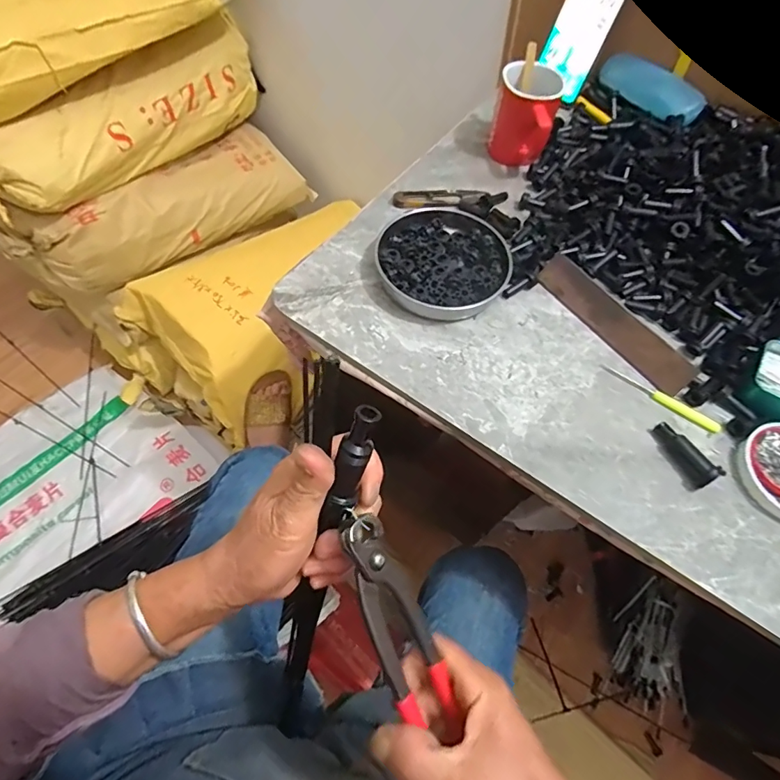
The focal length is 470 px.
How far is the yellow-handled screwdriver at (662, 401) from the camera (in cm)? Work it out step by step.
Edge pixels: (605, 365), (720, 432)
Actual size across the view ~ 12.7 cm
Size in the image = sqrt((720 - 605)**2 + (432 - 365)**2) = 133 px
Distance = focal length * actual size / size in the image = 470 * 12.7 / 133 = 44.9 cm
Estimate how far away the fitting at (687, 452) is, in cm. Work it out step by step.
Edge pixels: (661, 422), (709, 484)
Actual size across the view ~ 6.9 cm
Size in the image = sqrt((709 - 661)**2 + (484 - 422)**2) = 78 px
Distance = focal length * actual size / size in the image = 470 * 6.9 / 78 = 41.6 cm
